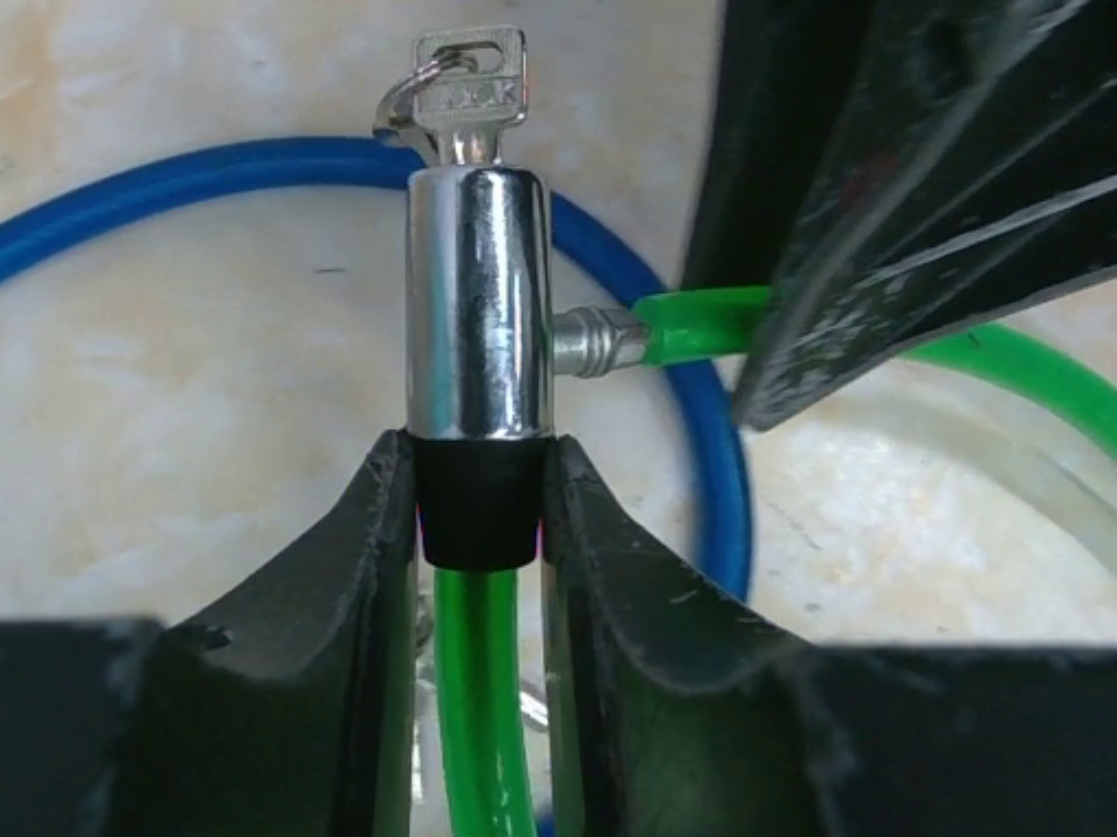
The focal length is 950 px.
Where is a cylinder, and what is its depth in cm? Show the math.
Pixel: (478, 239)
Opposite edges: (476, 166), (480, 438)
Size in pixels = √((480 − 476)² + (438 − 166)²) = 272 px
Real size ≈ 3.8 cm
Depth = focal length × real size / size in pixels = 950 × 3.8 / 272 = 13.3 cm
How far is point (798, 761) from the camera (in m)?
0.041
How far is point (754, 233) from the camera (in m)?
0.162
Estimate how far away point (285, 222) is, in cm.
22.9
